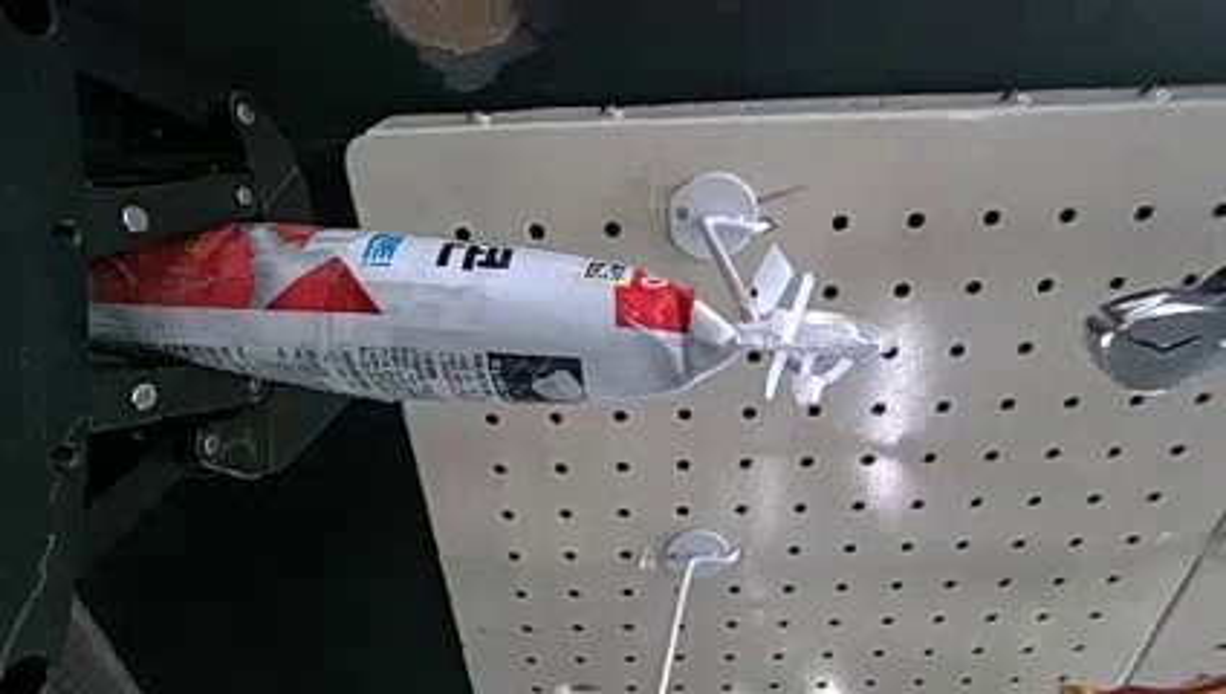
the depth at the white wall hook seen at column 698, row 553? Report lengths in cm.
32.0
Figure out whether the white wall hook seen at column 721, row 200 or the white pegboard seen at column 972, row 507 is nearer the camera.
white wall hook
